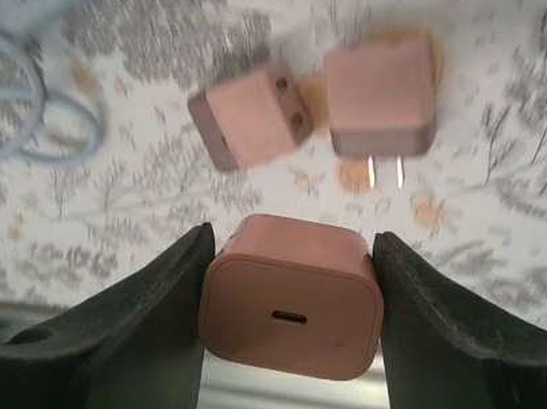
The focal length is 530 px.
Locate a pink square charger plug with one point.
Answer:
(291, 317)

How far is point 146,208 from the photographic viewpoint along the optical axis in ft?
1.071

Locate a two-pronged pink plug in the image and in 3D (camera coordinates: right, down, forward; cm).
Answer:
[381,96], at (4.3, -4.3, 20.6)

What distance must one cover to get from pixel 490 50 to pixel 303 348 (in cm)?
15.0

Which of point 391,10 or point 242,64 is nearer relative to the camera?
point 391,10

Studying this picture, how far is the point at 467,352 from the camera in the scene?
0.209ft

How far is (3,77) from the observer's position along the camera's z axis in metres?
0.329

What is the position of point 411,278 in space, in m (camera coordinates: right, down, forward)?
(0.027, 0.014, 0.103)

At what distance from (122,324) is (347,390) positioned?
269mm

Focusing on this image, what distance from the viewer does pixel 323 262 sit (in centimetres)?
12.0

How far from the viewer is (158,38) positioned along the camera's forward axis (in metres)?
0.269

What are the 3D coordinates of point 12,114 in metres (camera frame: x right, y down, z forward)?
(-0.165, -0.058, 0.340)

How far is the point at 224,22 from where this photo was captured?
0.249 meters

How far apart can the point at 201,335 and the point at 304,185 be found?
0.157 metres

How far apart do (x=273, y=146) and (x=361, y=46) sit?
60 millimetres

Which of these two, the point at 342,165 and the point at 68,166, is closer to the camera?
the point at 342,165

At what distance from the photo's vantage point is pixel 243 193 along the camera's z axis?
290mm

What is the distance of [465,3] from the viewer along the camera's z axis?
0.201m

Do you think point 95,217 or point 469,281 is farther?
point 95,217
